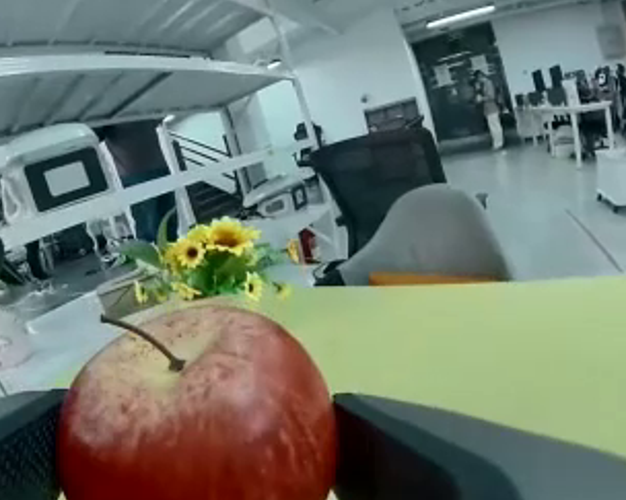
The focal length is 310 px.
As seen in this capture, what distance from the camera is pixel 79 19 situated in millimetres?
891

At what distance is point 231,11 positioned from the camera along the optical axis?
1.450m

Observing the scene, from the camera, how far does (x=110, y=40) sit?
119.2 cm

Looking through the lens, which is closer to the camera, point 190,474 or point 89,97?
point 190,474

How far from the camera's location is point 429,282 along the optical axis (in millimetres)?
902

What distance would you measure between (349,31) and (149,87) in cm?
472.0

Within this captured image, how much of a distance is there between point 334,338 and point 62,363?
691mm

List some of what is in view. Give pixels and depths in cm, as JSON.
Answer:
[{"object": "apple", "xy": [196, 441], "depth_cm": 5.6}]

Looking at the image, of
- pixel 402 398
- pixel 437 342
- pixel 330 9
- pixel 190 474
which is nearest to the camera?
pixel 190 474

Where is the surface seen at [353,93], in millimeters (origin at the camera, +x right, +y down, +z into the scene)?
(770, -2537, 5034)

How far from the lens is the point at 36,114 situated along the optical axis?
0.798 m

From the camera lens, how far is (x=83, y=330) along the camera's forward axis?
0.774m

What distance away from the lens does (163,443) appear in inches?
2.13

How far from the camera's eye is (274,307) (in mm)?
507

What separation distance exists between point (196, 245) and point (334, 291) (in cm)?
25.6

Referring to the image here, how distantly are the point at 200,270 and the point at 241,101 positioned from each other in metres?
2.001

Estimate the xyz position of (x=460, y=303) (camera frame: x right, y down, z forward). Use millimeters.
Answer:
(196, 69, 424)

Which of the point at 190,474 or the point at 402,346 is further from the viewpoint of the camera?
the point at 402,346
